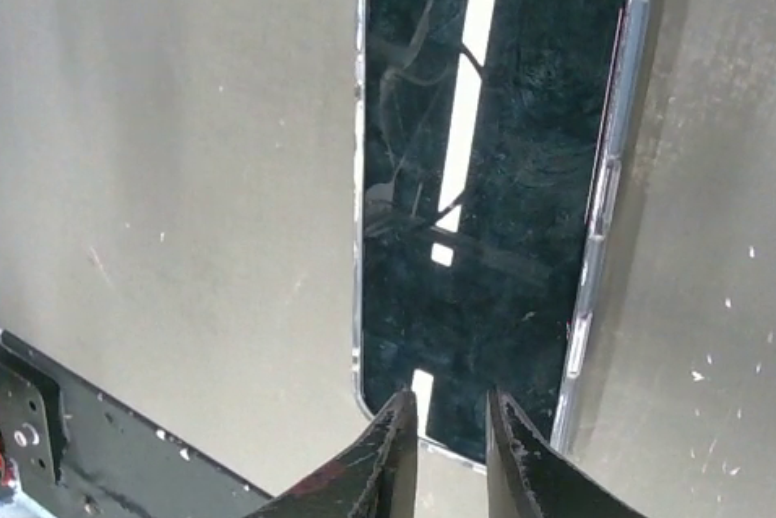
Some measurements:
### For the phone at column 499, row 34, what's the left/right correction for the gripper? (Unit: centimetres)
Close to 1.1 cm to the right.

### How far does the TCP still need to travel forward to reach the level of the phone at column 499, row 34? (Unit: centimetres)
7.0 cm.

